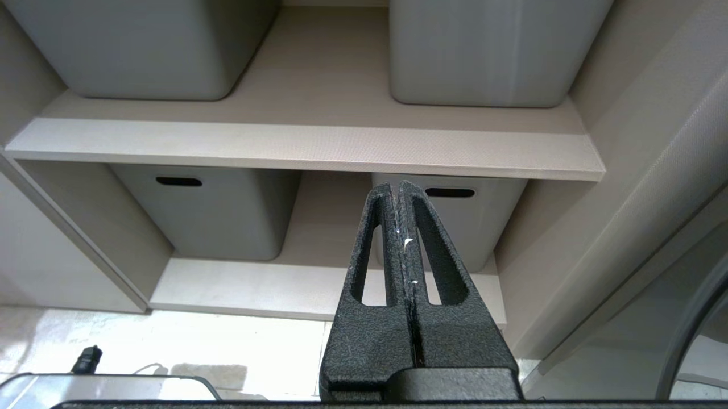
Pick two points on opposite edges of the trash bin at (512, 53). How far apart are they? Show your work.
Actual size ~ 22.2 cm
Edge pixels: (390, 53), (586, 53)
Size in pixels = 586 - 390 = 196 px
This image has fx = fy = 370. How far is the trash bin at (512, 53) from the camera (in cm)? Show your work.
Distance = focal length * actual size / size in pixels = 370 * 22.2 / 196 = 41.9 cm
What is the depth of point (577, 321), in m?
0.55
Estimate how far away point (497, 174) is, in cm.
42.4
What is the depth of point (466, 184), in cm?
56.3
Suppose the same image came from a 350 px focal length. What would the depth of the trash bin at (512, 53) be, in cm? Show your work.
Distance = focal length * actual size / size in pixels = 350 * 22.2 / 196 = 39.6 cm
